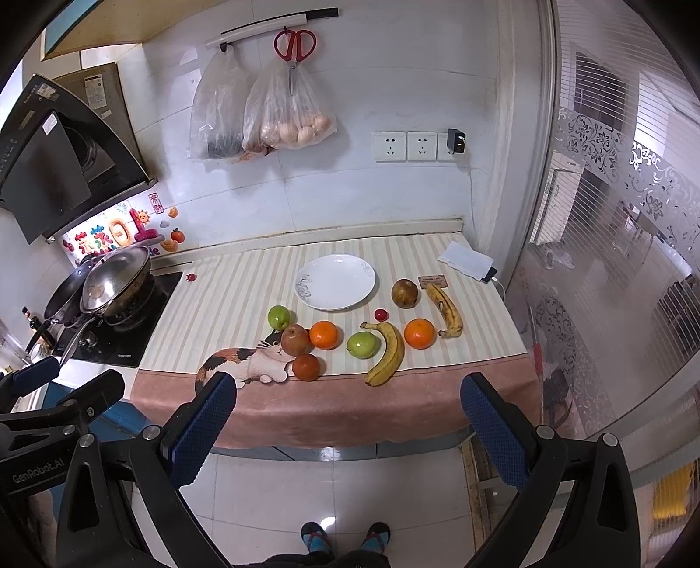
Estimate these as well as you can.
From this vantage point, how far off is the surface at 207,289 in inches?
29.6 inches
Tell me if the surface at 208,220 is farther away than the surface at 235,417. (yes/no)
yes
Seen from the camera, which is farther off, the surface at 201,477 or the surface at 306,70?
the surface at 201,477
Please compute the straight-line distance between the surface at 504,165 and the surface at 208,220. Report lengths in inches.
34.9 inches
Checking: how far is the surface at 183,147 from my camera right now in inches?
23.0 inches
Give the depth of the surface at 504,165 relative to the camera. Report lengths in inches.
21.0 inches
